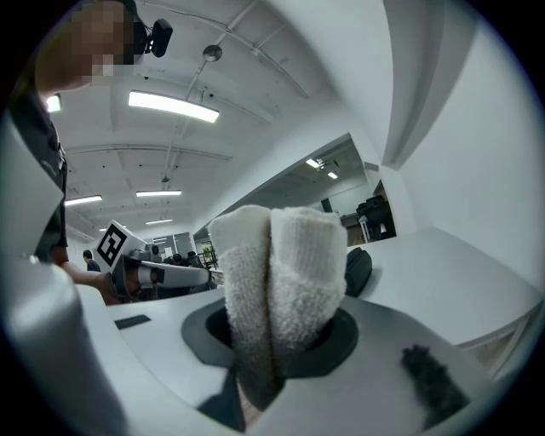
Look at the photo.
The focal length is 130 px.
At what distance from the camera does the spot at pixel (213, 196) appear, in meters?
The range from the camera to the spot at pixel (213, 196) is 4.394 meters.

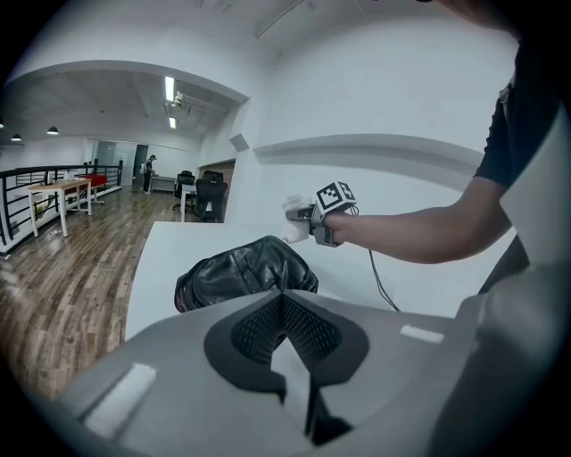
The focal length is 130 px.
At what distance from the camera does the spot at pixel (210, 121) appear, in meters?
The range from the camera to the spot at pixel (210, 121) is 3.855 meters.

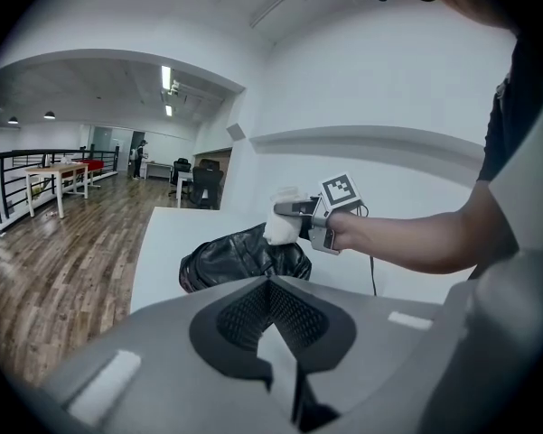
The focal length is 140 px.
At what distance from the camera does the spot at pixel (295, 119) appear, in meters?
The range from the camera to the spot at pixel (295, 119) is 0.940 meters.

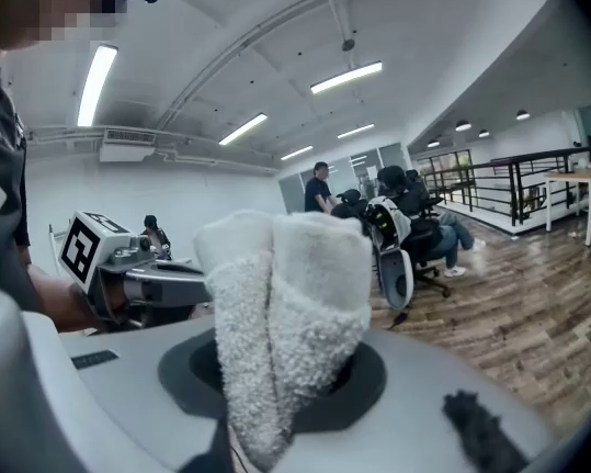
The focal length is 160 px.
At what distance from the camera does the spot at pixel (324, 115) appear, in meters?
The range from the camera to the spot at pixel (324, 115) is 4.721 meters.

